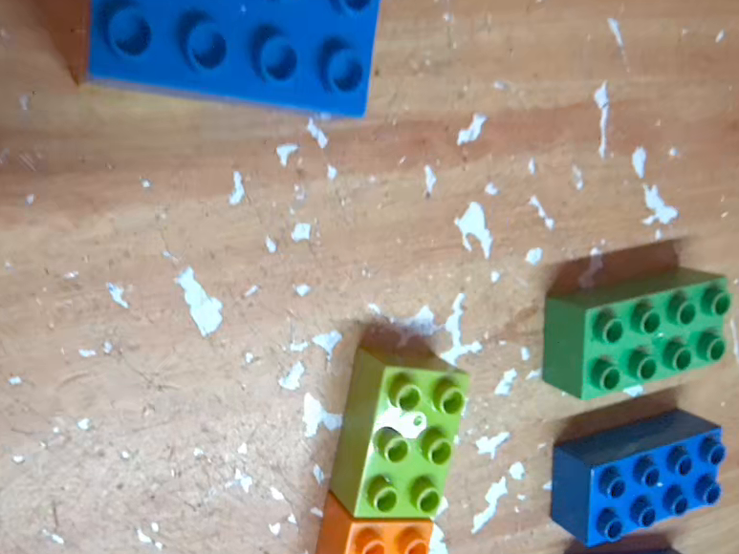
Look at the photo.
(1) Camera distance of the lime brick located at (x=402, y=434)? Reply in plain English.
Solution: In camera coordinates, the lime brick located at (x=402, y=434) has a depth of 8.1 in.
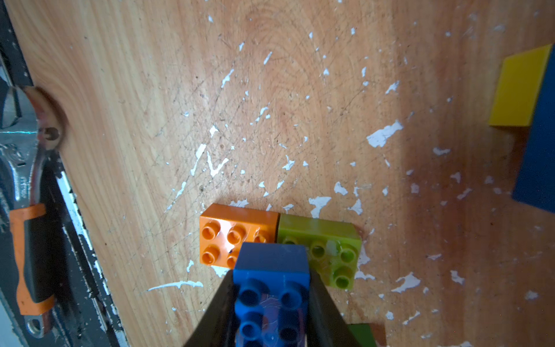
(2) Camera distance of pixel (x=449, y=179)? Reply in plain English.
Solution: In camera coordinates, pixel (x=449, y=179) has a depth of 4.6 in.
